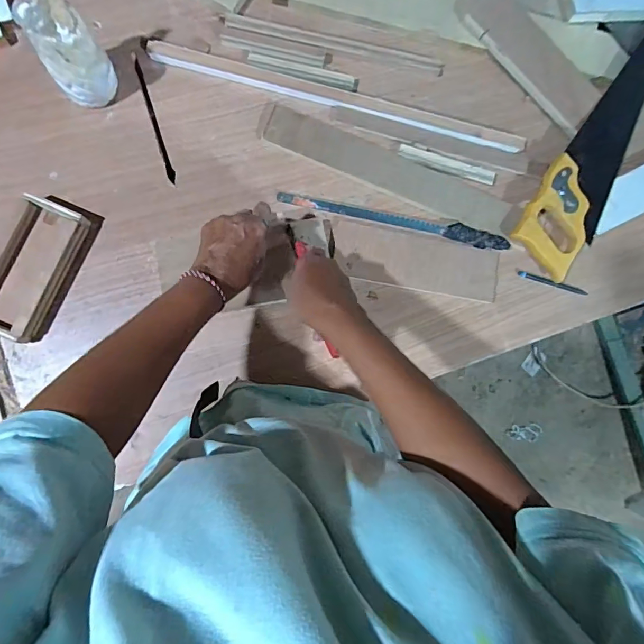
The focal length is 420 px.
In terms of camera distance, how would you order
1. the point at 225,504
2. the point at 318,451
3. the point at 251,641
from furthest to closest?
1. the point at 318,451
2. the point at 225,504
3. the point at 251,641

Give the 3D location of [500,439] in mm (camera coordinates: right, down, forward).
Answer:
(576, 380, 1363)

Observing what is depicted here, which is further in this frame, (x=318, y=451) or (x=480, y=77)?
(x=480, y=77)

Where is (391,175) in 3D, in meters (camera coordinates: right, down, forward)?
(0.093, -0.196, 0.565)

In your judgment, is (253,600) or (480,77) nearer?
(253,600)

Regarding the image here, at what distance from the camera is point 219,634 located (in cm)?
16.9

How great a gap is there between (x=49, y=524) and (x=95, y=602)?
0.049m

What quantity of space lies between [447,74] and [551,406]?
45.43 inches

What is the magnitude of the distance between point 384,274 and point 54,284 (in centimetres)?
39.9

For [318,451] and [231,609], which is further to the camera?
[318,451]

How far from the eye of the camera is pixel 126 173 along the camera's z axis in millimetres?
528

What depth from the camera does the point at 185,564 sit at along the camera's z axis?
7.42 inches

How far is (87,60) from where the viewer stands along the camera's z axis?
0.456 metres

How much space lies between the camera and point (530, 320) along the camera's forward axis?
57.8 cm

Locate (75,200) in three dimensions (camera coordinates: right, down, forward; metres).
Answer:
(-0.303, -0.150, 0.520)

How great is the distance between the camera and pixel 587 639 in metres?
0.172

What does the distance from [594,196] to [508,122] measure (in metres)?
0.159

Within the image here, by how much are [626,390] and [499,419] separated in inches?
17.13

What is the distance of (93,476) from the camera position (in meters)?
0.263

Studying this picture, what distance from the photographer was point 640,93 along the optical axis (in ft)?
1.918

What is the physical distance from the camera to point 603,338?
4.563 ft

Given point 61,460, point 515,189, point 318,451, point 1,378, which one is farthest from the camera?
point 515,189

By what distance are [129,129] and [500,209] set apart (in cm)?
49.7
